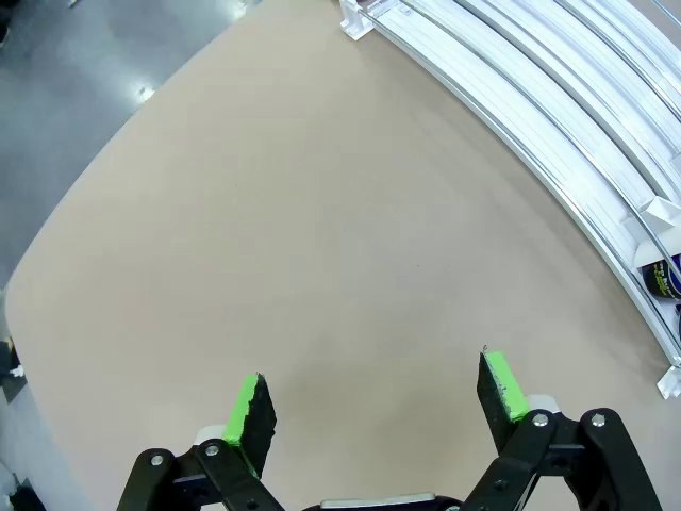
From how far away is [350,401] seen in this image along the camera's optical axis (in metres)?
0.24

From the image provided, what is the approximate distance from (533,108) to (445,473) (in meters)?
0.26

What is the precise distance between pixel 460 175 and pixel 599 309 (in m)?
0.13

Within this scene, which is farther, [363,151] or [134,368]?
[134,368]

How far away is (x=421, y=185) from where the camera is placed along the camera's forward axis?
0.25m

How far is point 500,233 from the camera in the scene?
0.23 m

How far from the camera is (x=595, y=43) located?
0.23m

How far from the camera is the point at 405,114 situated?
0.839ft

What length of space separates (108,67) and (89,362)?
1.91 meters

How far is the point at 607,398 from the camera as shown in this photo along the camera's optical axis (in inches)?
8.10

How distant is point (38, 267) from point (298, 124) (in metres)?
0.32

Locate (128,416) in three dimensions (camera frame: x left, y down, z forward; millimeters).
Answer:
(183, 135, 279)

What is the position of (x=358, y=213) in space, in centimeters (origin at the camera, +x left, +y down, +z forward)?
(-1.2, -3.1, 25.5)

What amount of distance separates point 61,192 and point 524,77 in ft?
6.42

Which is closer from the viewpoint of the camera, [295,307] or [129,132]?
[295,307]

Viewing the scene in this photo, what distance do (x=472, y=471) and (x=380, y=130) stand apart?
0.24 m

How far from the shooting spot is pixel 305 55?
0.28 metres

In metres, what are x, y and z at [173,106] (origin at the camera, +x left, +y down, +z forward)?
(0.147, -0.135, 0.300)

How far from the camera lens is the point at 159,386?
0.901 ft

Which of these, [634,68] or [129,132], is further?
[129,132]

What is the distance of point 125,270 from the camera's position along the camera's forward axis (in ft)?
0.96
